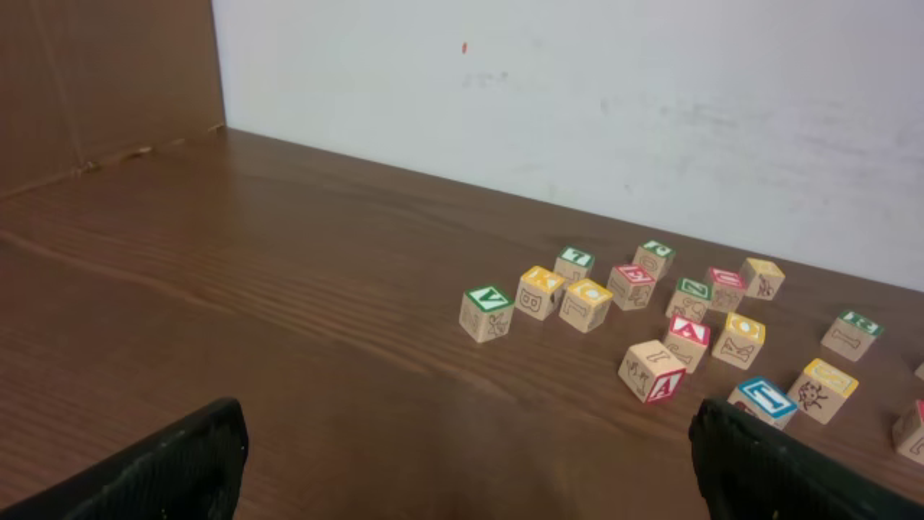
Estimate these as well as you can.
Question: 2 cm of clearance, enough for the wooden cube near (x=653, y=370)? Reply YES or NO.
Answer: NO.

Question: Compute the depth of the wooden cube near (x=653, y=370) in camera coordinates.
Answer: It's about 32.0 cm away.

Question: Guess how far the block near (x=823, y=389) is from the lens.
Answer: Roughly 33.3 cm.

